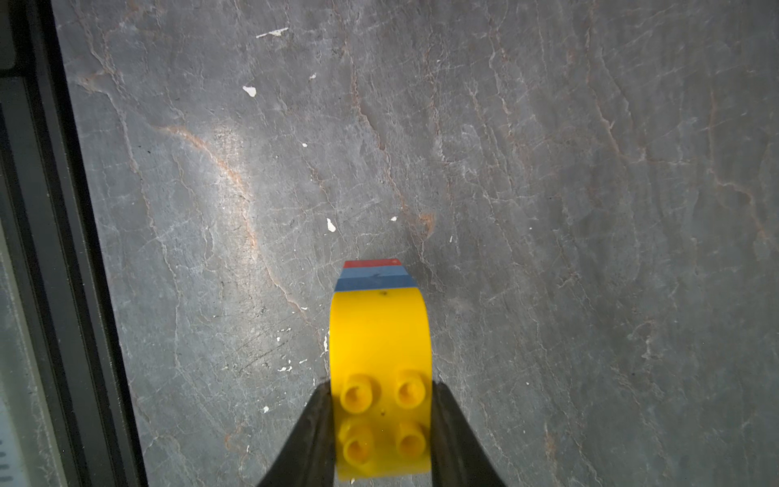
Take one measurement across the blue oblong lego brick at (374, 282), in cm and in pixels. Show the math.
True size ≈ 3.1 cm
Edge pixels: (336, 285), (413, 280)
Size in pixels = sqrt((413 - 336)^2 + (285 - 280)^2) = 77 px
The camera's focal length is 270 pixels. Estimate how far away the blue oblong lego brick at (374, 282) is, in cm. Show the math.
Depth = focal length * true size / size in pixels = 270 * 3.1 / 77 = 10.9 cm
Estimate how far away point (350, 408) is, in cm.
8.3
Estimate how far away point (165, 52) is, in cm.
20.9
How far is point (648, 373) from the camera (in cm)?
26.5
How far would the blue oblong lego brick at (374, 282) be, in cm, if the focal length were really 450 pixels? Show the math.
Depth = focal length * true size / size in pixels = 450 * 3.1 / 77 = 18.1 cm
